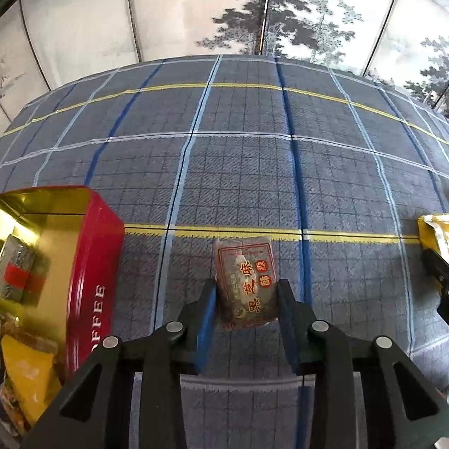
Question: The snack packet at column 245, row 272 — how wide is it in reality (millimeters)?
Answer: approximately 30 millimeters

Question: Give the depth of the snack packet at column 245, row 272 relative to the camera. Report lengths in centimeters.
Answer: approximately 11.0 centimeters

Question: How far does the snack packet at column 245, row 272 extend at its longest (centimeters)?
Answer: approximately 4.7 centimeters

